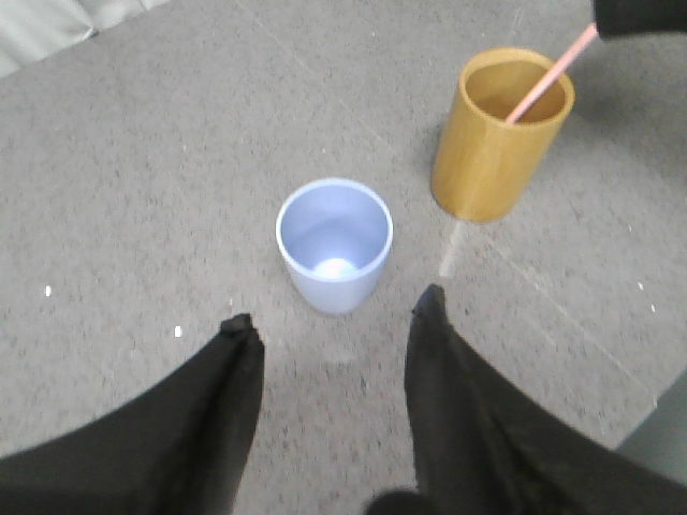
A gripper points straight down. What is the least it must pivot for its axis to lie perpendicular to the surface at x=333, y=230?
88°
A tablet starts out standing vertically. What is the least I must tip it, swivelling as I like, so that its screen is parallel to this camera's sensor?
64°
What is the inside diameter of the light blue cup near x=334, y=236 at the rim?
2.8 in
